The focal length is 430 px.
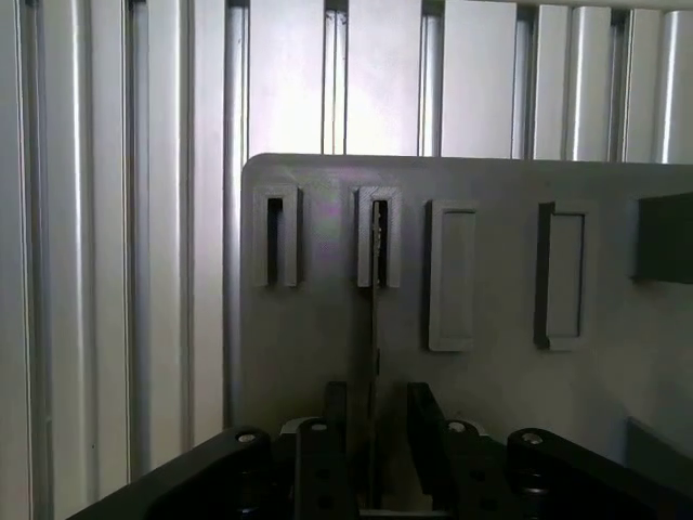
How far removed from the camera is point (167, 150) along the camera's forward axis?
0.172 meters

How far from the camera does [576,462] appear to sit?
0.297ft

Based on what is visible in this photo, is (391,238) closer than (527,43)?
Yes

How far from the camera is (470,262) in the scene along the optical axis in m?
0.163

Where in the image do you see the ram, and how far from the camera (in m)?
[375, 315], 0.167 m

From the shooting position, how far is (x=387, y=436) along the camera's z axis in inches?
6.86

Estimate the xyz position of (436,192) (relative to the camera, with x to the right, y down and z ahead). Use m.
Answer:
(0.036, -0.029, 0.169)

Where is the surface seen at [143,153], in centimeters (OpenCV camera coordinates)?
(-8.3, -4.6, 17.3)

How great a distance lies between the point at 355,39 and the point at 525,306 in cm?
12.9

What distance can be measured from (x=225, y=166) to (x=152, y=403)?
0.339 ft

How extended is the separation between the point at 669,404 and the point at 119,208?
0.244 metres

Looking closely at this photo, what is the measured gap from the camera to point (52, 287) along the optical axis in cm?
17.2

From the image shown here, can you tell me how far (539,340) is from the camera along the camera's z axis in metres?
0.172

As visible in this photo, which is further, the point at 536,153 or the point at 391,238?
the point at 536,153

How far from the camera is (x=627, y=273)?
0.175 meters

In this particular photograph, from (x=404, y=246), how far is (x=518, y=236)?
47mm

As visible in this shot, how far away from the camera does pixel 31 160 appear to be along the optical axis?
171 mm

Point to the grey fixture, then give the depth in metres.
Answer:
(315,358), 0.171 metres
